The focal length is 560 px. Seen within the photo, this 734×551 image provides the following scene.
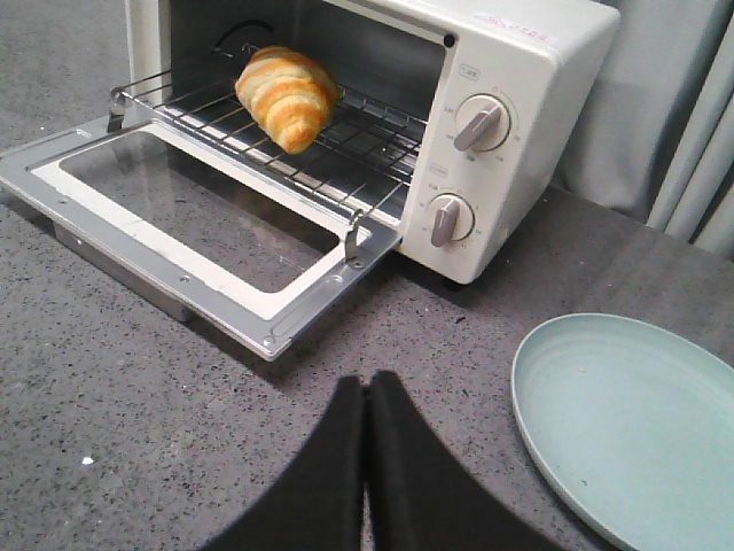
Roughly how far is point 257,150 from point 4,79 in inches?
12.59

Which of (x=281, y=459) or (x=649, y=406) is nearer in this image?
(x=281, y=459)

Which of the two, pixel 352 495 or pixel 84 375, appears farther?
pixel 84 375

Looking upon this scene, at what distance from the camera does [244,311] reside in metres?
0.355

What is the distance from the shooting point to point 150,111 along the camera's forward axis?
20.32 inches

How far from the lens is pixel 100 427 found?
1.022ft

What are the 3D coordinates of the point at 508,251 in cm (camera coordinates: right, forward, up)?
(12.9, 52.8, 1.1)

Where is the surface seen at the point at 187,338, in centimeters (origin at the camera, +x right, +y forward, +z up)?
(-12.2, 37.2, -4.9)

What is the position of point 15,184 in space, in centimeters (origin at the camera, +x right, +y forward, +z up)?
(-25.7, 40.9, 5.7)

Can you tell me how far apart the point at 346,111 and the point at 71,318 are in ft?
1.170

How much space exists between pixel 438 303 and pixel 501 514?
0.384 m

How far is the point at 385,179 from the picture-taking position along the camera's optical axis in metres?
0.519

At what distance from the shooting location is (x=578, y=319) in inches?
16.82

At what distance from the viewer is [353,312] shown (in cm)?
42.1

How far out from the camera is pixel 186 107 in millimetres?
537

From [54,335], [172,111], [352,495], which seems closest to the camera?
[352,495]

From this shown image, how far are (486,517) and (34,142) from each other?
0.495 m

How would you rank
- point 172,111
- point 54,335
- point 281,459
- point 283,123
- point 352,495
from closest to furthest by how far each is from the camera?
point 352,495
point 281,459
point 54,335
point 283,123
point 172,111

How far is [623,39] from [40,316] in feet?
1.886

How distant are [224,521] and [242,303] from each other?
0.129 metres

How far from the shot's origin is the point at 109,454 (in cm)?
30.1

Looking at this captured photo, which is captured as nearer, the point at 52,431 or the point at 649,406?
the point at 52,431

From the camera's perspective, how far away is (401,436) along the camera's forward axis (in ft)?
0.283
